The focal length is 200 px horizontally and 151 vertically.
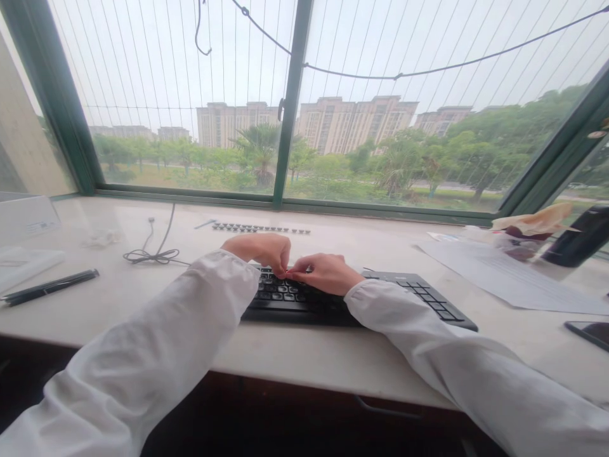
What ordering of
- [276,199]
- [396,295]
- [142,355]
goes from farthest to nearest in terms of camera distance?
1. [276,199]
2. [396,295]
3. [142,355]

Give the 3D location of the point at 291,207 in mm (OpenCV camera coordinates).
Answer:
(-62, -124, 887)

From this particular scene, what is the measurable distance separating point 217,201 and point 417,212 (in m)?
0.893

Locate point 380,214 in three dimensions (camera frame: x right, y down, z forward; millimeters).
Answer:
(326, -83, 959)

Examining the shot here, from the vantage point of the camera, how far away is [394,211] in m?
0.950

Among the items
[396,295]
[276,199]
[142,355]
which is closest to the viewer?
[142,355]

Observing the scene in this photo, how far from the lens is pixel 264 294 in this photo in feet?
1.019

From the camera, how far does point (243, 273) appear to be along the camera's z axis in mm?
227

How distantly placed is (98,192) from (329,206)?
113.3 centimetres

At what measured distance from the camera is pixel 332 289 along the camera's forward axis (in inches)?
11.79

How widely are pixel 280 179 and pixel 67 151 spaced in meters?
0.956

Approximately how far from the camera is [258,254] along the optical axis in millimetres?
267

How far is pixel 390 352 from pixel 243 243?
0.255 metres

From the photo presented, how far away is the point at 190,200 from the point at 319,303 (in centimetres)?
82.9

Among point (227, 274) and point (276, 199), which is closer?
point (227, 274)

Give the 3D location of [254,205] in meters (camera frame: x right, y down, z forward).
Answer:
(-0.233, -0.143, 0.881)

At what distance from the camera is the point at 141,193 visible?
31.91 inches

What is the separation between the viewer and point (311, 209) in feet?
2.970

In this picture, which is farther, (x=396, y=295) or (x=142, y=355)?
(x=396, y=295)

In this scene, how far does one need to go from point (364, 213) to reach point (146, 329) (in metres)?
0.917

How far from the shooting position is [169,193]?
82.7 cm

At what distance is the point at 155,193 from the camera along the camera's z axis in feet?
2.672
